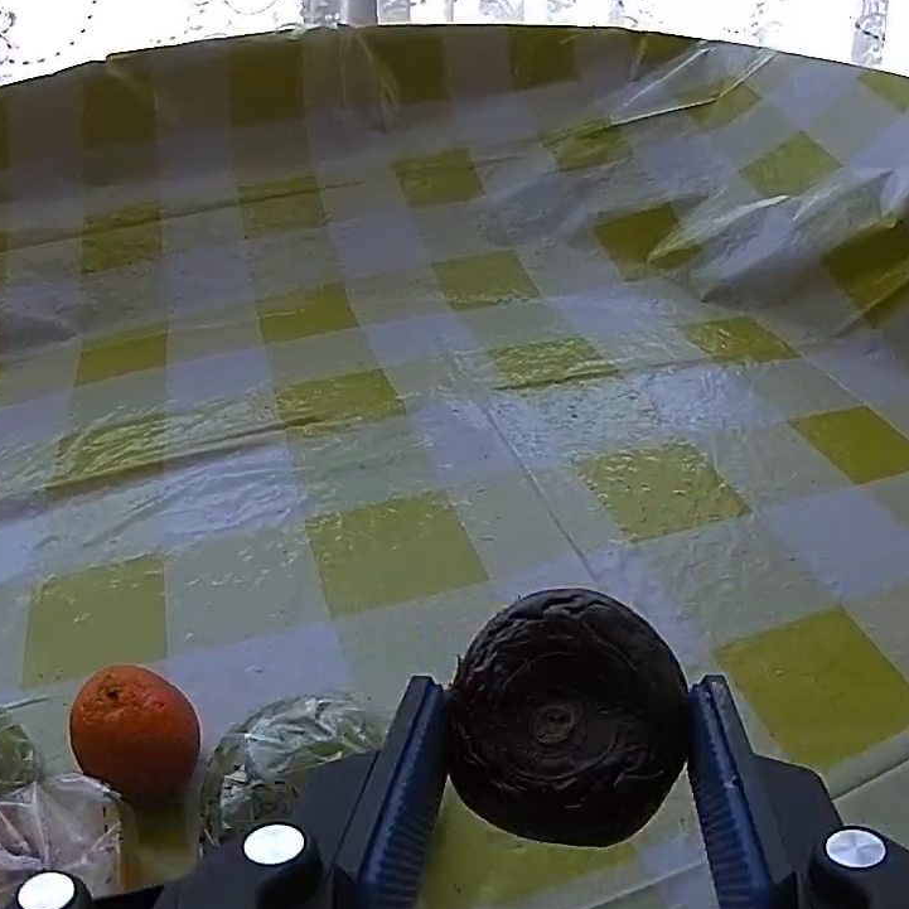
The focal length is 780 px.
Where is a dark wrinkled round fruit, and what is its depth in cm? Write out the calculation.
Location: (567, 712)
Opposite edges: (568, 589), (568, 844)
Size in the image = 844 − 589 = 255 px
Real size ≈ 4.1 cm
Distance = focal length × real size ÷ size in the image = 780 × 4.1 ÷ 255 = 12.5 cm
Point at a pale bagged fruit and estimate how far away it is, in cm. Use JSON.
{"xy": [24, 852], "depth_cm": 13.6}
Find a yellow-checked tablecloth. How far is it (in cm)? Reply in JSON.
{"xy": [567, 378], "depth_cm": 38.4}
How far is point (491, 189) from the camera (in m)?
0.51
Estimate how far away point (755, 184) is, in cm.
48.6
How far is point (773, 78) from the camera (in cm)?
51.3
